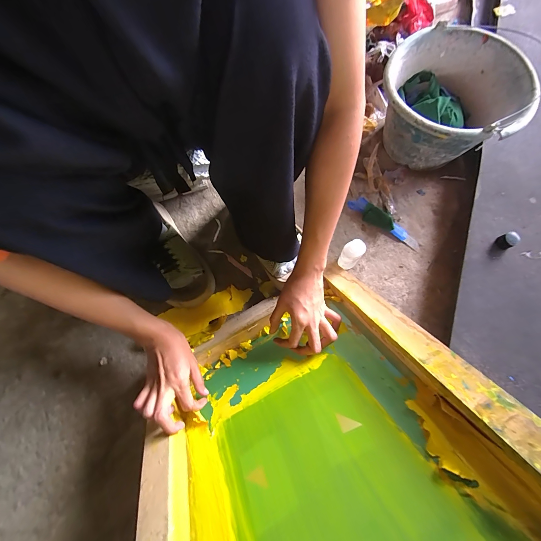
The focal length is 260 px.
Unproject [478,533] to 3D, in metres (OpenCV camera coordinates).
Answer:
(0.165, 0.208, 0.208)

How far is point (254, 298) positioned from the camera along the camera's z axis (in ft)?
1.690

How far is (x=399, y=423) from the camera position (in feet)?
0.933

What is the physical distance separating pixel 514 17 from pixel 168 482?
1.110 metres

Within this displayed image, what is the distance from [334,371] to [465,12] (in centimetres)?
95.7

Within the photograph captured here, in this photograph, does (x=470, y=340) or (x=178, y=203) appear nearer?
(x=470, y=340)

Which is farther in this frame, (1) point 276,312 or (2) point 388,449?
(1) point 276,312

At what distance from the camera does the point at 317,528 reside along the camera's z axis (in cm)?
25.1

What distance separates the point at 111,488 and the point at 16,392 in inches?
9.80

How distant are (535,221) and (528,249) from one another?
2.33 inches

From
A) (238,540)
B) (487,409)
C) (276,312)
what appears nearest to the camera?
(487,409)

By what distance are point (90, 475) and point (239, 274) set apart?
42.4 centimetres

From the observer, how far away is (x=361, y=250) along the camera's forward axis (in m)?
0.436

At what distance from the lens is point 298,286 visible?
0.384 m

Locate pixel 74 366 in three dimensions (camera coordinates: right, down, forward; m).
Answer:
(-0.364, 0.177, 0.512)

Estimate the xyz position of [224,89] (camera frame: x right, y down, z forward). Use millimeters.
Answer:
(-32, -128, 183)

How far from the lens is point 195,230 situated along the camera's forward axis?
56.4 centimetres

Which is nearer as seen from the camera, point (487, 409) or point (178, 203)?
point (487, 409)

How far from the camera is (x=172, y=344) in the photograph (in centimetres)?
39.2

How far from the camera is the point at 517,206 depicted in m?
0.460

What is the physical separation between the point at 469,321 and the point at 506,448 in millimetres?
251

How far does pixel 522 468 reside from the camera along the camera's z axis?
21.0cm

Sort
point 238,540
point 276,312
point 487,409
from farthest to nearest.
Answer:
point 276,312, point 238,540, point 487,409
